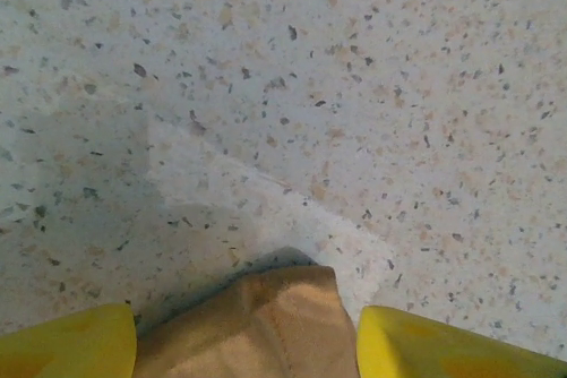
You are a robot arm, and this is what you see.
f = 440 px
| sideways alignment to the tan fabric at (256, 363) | right: 0.1 inches |
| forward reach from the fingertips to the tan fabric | 0.6 inches |
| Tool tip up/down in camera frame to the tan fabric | down |
